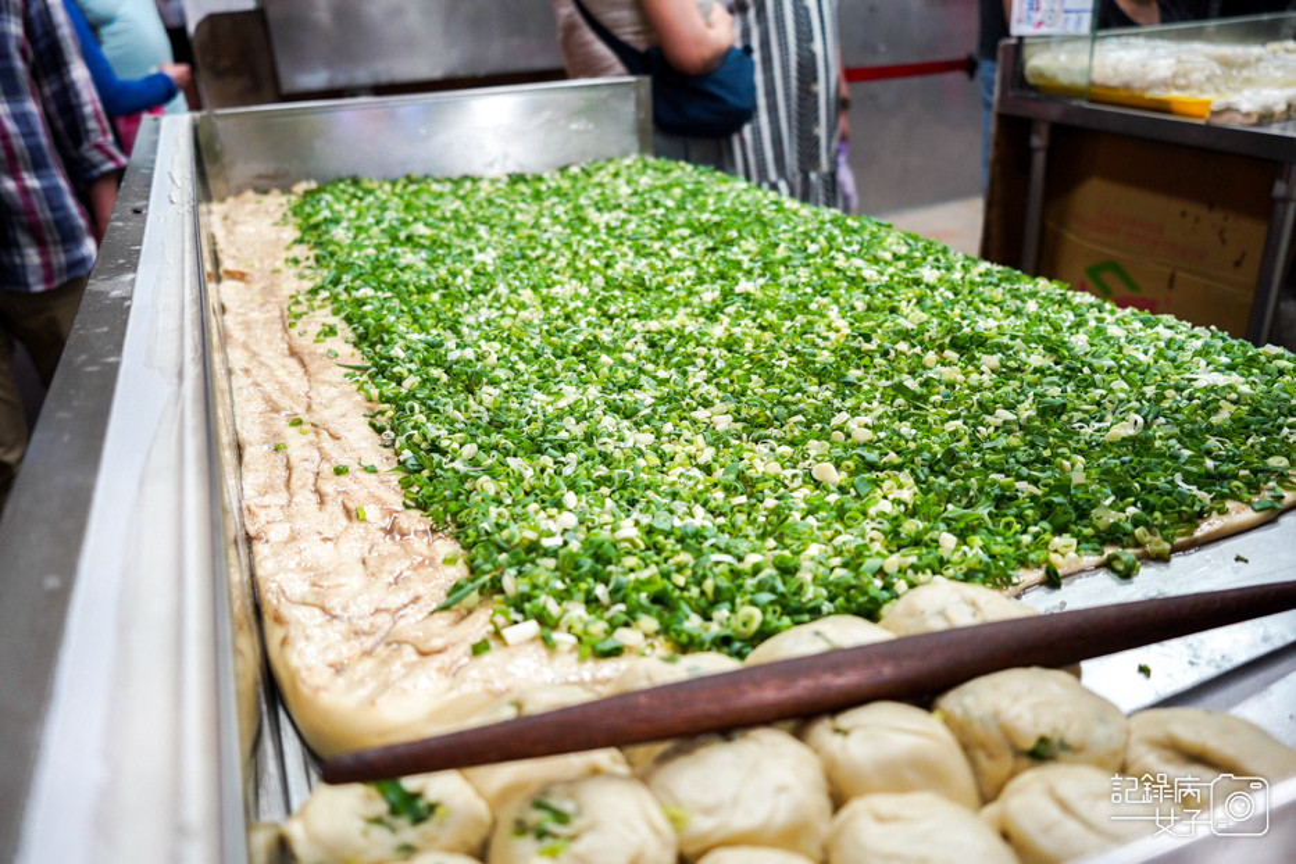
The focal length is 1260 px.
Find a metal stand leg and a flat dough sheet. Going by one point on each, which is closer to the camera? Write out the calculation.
Metal stand leg: at (1035, 196), depth ≈ 195.9 cm
Flat dough sheet: at (320, 531), depth ≈ 97.2 cm
Comparison: 97.2 < 195.9
Closer: flat dough sheet
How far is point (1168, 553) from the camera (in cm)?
91.9
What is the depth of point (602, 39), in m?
2.007
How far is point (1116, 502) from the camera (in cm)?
95.0
